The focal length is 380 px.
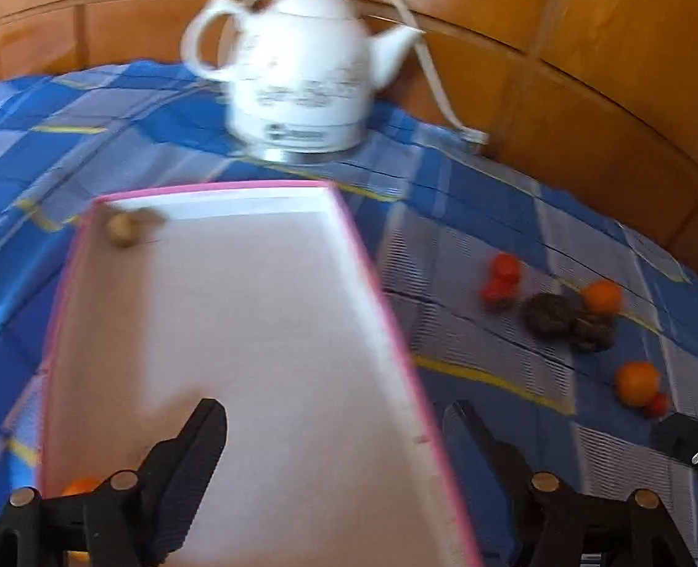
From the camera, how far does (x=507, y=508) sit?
0.209 feet

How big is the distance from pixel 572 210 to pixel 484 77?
0.711ft

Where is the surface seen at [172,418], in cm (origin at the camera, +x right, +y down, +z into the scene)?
(-9.1, 6.9, 17.3)

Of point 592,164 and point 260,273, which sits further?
point 592,164

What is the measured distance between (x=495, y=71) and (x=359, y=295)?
1.310 feet

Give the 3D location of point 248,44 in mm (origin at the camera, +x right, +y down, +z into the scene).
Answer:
(-93, -230, 301)

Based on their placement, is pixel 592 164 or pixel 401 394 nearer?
pixel 401 394

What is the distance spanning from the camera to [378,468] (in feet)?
0.585

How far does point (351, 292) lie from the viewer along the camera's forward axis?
25.3 centimetres

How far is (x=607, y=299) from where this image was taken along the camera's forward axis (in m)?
0.298

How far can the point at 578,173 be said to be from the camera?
486 millimetres

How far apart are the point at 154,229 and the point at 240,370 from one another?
14.0 cm

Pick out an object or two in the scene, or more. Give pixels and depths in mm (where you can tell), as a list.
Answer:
- white electric kettle [301, 70]: 298 mm
- small orange fruit [81, 486]

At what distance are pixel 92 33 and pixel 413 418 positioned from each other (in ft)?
2.619

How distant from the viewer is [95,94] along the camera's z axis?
435mm

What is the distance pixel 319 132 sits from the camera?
0.346 metres

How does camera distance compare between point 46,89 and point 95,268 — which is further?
point 46,89

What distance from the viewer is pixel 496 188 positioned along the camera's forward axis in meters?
0.424
